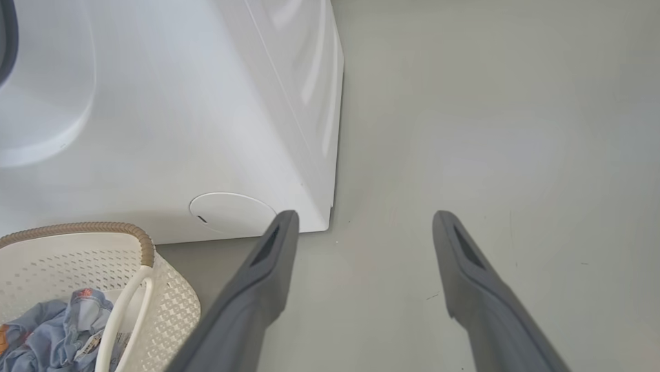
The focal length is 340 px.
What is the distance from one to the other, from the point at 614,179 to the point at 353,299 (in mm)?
352

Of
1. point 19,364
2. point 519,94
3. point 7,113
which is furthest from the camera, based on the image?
point 519,94

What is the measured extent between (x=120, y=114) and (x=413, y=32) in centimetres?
60.0

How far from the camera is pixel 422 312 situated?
0.369 metres

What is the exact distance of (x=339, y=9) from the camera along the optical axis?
0.838 metres

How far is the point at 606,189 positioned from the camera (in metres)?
0.391

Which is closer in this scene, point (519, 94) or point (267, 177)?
point (267, 177)

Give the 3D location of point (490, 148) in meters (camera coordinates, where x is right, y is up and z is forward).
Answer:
(0.230, 0.054, 0.473)

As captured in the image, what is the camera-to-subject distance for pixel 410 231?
42.8 cm

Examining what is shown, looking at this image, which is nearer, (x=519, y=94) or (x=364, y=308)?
(x=364, y=308)

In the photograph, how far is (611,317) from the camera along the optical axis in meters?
0.317

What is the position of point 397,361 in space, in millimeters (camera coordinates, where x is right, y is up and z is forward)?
(69, -175, 349)

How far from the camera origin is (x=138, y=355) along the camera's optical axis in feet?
1.037

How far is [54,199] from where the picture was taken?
0.413 metres

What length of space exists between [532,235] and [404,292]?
16.3 centimetres

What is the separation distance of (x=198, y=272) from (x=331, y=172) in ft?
0.722

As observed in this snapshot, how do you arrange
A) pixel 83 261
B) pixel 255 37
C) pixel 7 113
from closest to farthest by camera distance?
pixel 255 37, pixel 7 113, pixel 83 261

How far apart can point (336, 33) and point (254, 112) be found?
1.330ft

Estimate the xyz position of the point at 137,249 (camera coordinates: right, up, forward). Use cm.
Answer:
(-21.7, -7.1, 40.5)

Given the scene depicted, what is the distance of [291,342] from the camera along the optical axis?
0.389 m

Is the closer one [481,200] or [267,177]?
[267,177]

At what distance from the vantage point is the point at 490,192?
431mm

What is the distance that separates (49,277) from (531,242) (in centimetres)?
60.2
